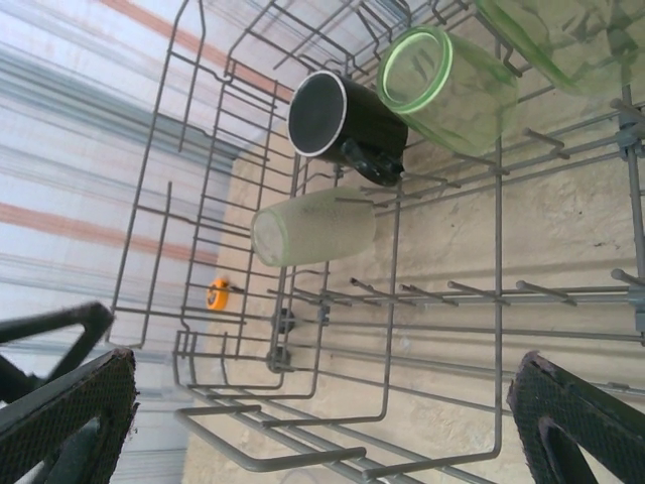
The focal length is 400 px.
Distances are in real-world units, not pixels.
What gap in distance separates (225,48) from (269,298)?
412 millimetres

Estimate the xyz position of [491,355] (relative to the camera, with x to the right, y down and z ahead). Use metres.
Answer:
(0.140, 0.095, 0.324)

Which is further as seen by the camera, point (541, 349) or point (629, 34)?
point (541, 349)

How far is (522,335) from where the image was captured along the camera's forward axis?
30.7 cm

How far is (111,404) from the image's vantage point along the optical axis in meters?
0.084

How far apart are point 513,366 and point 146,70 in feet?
2.426

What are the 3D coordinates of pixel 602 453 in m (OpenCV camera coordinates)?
(0.048, 0.036, 0.067)

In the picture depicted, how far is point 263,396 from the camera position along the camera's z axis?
0.407 m

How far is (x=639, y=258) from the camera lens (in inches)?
8.98

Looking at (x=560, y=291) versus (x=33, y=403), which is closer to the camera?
(x=33, y=403)

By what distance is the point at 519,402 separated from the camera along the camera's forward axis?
0.090m

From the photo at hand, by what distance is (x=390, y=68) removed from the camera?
30.6cm

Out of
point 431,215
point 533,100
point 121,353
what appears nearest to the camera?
point 121,353

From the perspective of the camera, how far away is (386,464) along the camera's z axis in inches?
14.91

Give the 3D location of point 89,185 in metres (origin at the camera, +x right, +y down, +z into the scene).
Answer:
(-0.466, -0.110, 0.795)

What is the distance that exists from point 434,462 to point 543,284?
0.528 ft

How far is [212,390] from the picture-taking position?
0.422 metres

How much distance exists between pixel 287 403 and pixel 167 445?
437 mm

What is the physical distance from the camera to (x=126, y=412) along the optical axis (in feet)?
0.296

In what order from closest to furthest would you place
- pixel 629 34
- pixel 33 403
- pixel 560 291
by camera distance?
pixel 33 403
pixel 629 34
pixel 560 291

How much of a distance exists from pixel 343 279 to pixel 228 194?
0.561m

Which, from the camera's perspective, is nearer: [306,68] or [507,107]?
[507,107]

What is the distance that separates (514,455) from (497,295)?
11.8 cm
